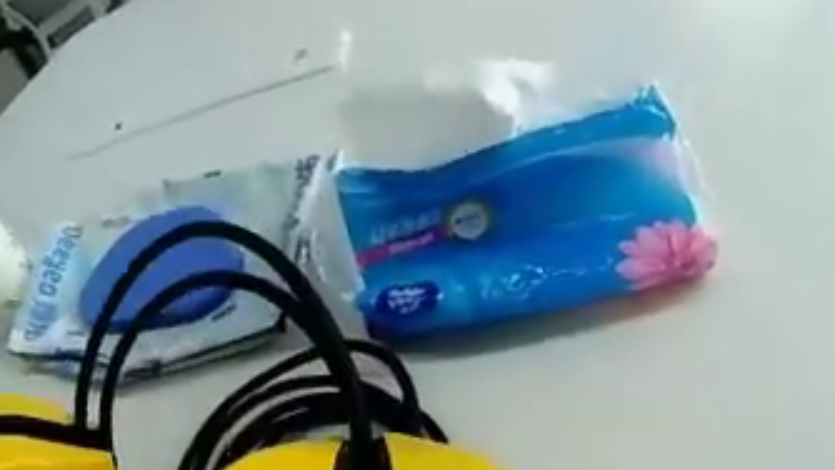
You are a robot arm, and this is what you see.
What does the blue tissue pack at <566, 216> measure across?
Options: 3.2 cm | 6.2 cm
6.2 cm
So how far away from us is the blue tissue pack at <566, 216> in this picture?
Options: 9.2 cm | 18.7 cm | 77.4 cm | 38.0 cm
18.7 cm
